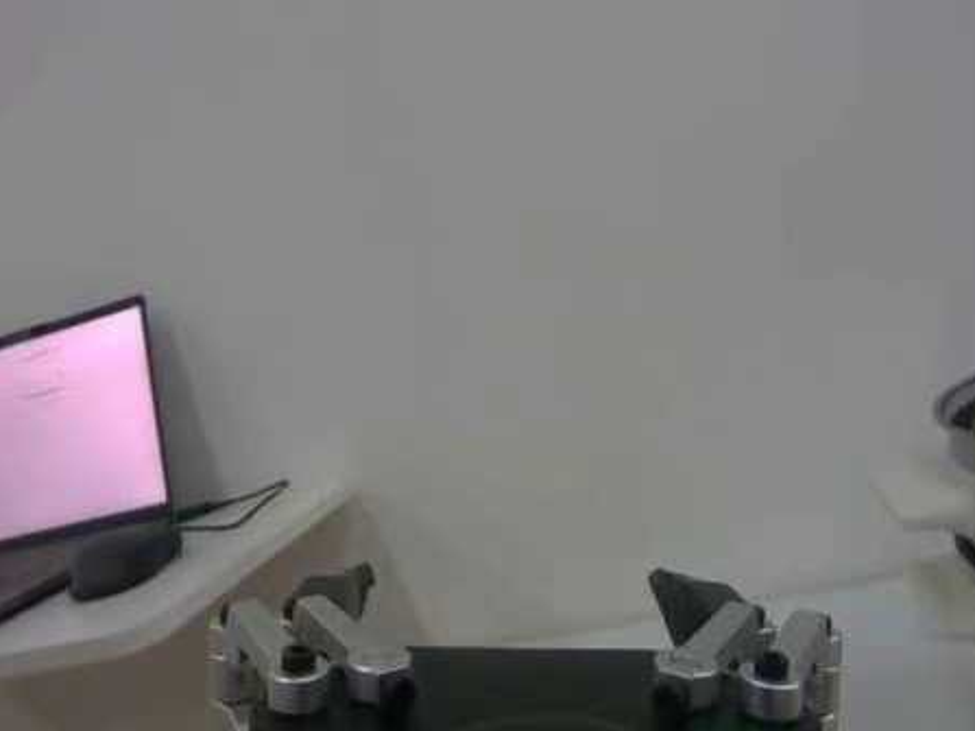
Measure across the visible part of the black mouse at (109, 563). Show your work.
Real size: about 9.1 cm
Opposite edges: (70, 577), (182, 540)
Apparent size = sqrt((182 - 70)^2 + (577 - 540)^2) = 118 px
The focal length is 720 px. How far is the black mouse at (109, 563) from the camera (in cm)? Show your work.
Depth = focal length * real size / apparent size = 720 * 9.1 / 118 = 55.5 cm
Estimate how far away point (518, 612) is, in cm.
75.5
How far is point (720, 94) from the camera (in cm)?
63.7
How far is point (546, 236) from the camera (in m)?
0.689
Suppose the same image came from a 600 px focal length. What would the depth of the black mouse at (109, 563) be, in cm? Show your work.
Depth = focal length * real size / apparent size = 600 * 9.1 / 118 = 46.3 cm
